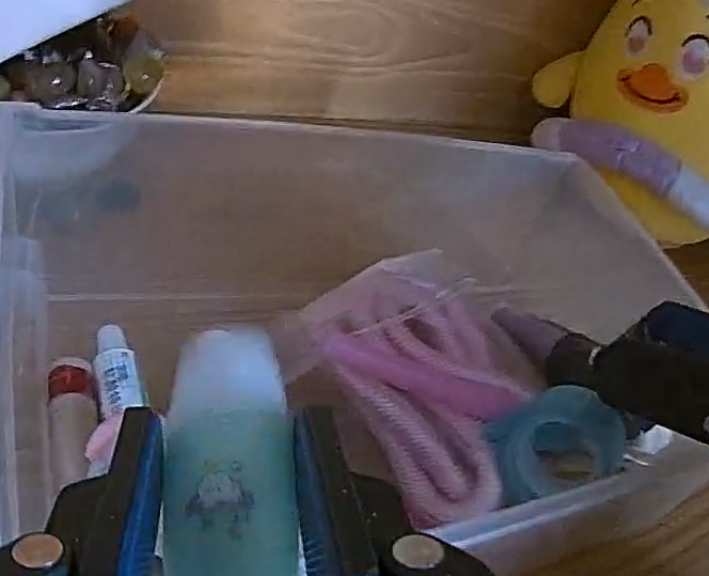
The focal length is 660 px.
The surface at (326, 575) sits 8.1 centimeters from the camera.
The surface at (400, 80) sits 40.9 centimeters from the camera.
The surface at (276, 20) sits 34.2 centimeters from the camera.
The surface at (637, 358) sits 16.7 centimeters from the camera.
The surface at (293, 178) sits 24.3 centimeters from the camera.
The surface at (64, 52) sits 24.4 centimeters from the camera.
